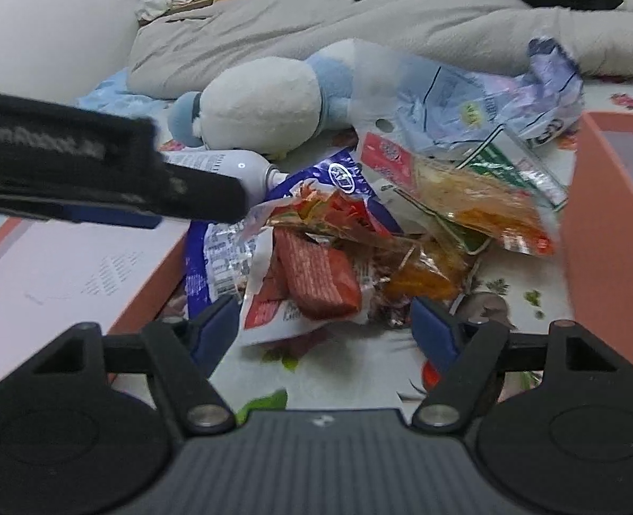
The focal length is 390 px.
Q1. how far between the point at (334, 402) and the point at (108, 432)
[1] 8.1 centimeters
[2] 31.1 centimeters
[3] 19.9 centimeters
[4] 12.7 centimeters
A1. 3

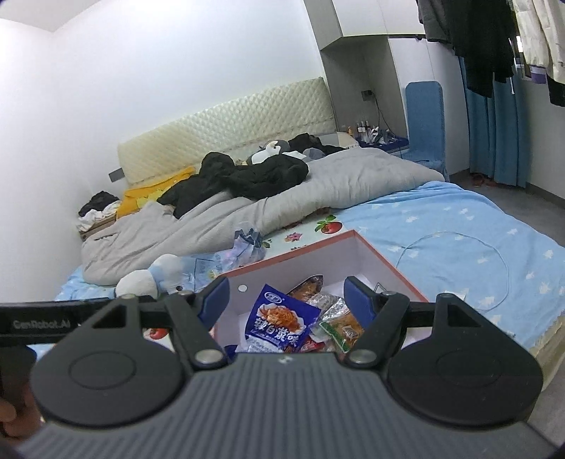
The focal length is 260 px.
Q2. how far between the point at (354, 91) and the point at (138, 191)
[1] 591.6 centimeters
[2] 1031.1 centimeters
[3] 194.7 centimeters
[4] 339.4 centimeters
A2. 3

